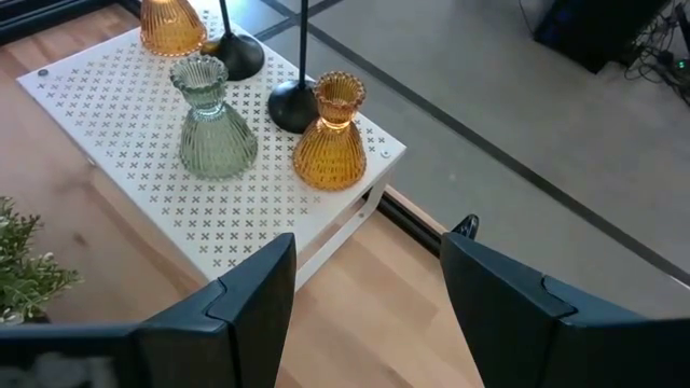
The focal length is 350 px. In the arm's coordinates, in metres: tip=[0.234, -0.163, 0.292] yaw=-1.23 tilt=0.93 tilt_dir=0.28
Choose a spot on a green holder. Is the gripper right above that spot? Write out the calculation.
Green holder: pixel (214, 121)
Where the gripper would land: (327, 367)
Gap right in the picture ≈ -0.105 m
Gap up in the picture ≈ 0.156 m
Picture right, in the arm's axes = (cos(yaw), sin(yaw)) = (cos(-1.23), sin(-1.23)) = (0.334, -0.942)
Picture up, in the arm's axes = (-sin(yaw), cos(yaw)) = (0.942, 0.334)
Move = gap right × picture right + gap up × picture up = -0.105 × (0.334, -0.942) + 0.156 × (0.942, 0.334) = (0.112, 0.151) m
Goal = tip + move = (0.234, -0.163) + (0.112, 0.151) = (0.346, -0.012) m
Distance to move = √(0.112² + 0.151²) = 0.188 m
Lined up (within 0.02 m)? 0.188 ≥ 0.02, so no
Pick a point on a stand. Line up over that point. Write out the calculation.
Stand: pixel (119, 119)
Where the gripper would land: (327, 367)
Gap right in the picture ≈ -0.209 m
Gap up in the picture ≈ 0.190 m
Picture right, in the arm's axes = (cos(yaw), sin(yaw)) = (cos(-1.23), sin(-1.23)) = (0.334, -0.942)
Picture up, in the arm's axes = (-sin(yaw), cos(yaw)) = (0.942, 0.334)
Move = gap right × picture right + gap up × picture up = -0.209 × (0.334, -0.942) + 0.190 × (0.942, 0.334) = (0.109, 0.260) m
Goal = tip + move = (0.234, -0.163) + (0.109, 0.260) = (0.343, 0.097) m
Distance to move = √(0.109² + 0.260²) = 0.282 m
Lined up to begin with (within 0.02 m)? 0.282 ≥ 0.02, so no
